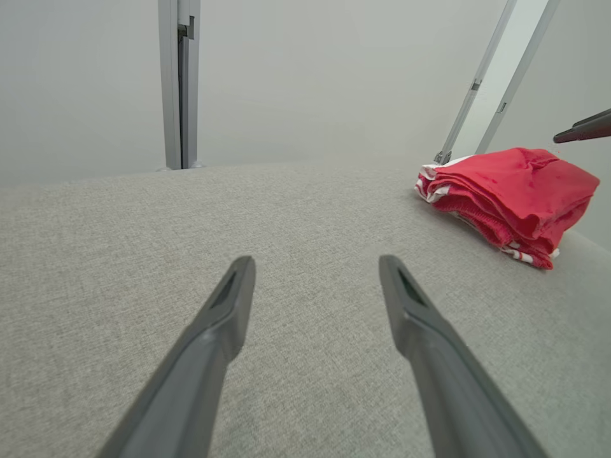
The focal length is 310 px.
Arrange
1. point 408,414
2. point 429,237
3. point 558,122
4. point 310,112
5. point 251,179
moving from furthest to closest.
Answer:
1. point 558,122
2. point 310,112
3. point 251,179
4. point 429,237
5. point 408,414

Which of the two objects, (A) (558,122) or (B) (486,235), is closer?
(B) (486,235)

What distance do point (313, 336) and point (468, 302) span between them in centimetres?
13.6

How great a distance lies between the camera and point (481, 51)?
3.308 feet

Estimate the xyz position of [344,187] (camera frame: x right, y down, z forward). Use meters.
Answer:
(0.046, -0.050, 0.380)

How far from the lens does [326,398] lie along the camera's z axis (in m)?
0.155

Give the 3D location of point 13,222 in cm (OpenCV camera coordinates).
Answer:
(-21.1, -0.4, 23.0)

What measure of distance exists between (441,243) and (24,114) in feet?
1.944

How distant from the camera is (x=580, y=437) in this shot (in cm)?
16.9

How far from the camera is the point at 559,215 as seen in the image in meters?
0.301

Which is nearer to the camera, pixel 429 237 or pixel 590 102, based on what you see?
pixel 429 237

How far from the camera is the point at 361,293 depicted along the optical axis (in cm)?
22.2

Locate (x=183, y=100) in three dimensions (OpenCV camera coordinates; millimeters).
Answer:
(-233, -247, 618)

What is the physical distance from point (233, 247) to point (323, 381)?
0.394 feet

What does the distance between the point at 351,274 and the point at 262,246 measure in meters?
0.072

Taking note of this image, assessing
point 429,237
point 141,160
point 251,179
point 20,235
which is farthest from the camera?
point 141,160

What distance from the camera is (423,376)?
67 mm

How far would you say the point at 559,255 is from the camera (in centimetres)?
34.9

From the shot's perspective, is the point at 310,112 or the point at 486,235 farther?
the point at 310,112

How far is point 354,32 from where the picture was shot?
72.3cm

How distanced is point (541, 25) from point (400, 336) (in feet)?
4.056

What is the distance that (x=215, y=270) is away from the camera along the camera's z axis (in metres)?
0.216

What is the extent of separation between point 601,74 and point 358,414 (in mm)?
1127
